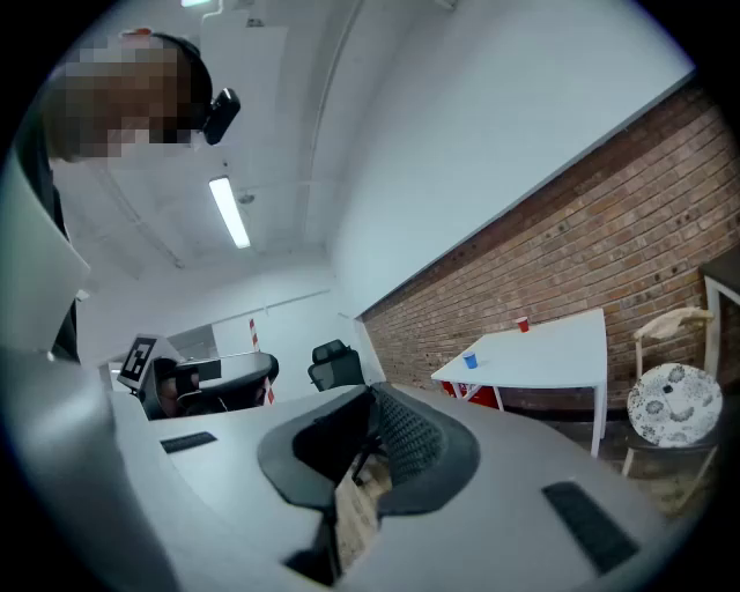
<question>Tell me how far into the scene pixel x=343, y=398 sits, measured from the camera. (in meters) Round it. Return JSON.</question>
<answer>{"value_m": 0.1}</answer>
<question>Tell me how far into the scene pixel x=528, y=281 sits, measured from the camera. (in meters) Round it. Return JSON.</question>
<answer>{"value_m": 0.9}</answer>
<question>Tell me how far into the scene pixel x=411, y=264 sits, measured from the camera. (in meters) Round it. Return JSON.</question>
<answer>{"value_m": 1.6}</answer>
<question>Tell me how far into the scene pixel x=424, y=234 sits, measured from the camera. (in meters) Round it. Return JSON.</question>
<answer>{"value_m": 1.3}</answer>
<question>Tell me how far into the scene pixel x=315, y=138 sits, measured from the camera. (in meters) Round it. Return JSON.</question>
<answer>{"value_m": 1.5}</answer>
